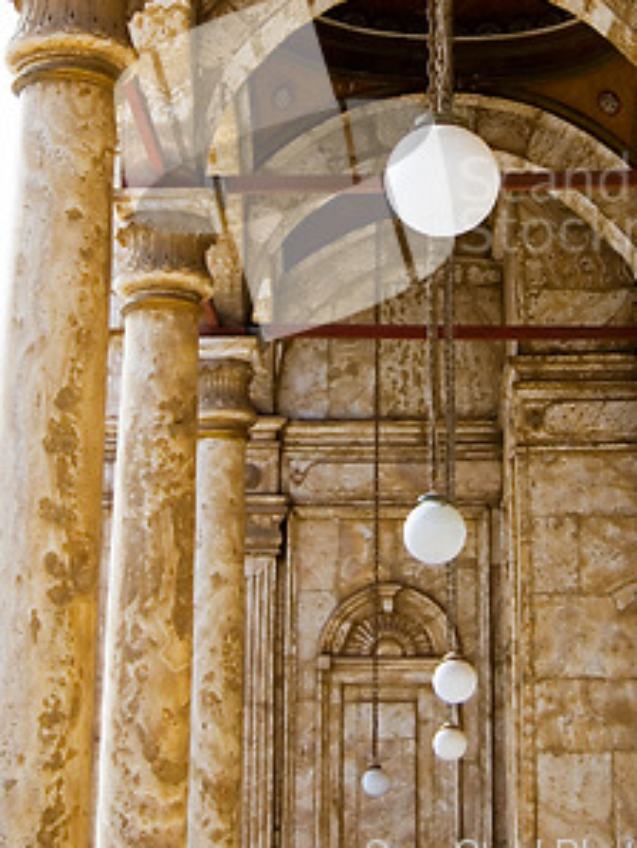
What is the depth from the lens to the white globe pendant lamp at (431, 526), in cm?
872.7
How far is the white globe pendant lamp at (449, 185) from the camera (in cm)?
410.5
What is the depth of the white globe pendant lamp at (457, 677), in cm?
1149.2
